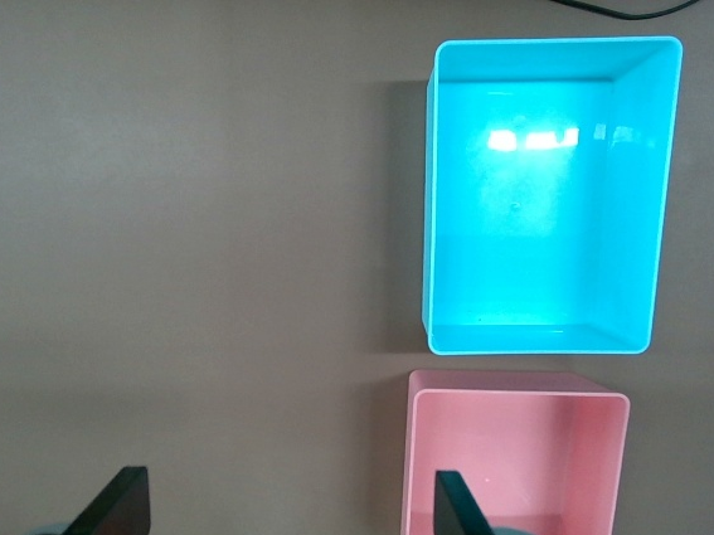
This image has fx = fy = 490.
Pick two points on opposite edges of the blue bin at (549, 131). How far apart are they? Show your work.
Real size ~ 32.4 cm
Opposite edges: (549, 351), (555, 39)
Size in the image = sqrt((555 - 549)**2 + (351 - 39)**2) = 312 px
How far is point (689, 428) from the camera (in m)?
0.643
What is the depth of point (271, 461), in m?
0.669
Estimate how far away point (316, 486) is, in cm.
67.4
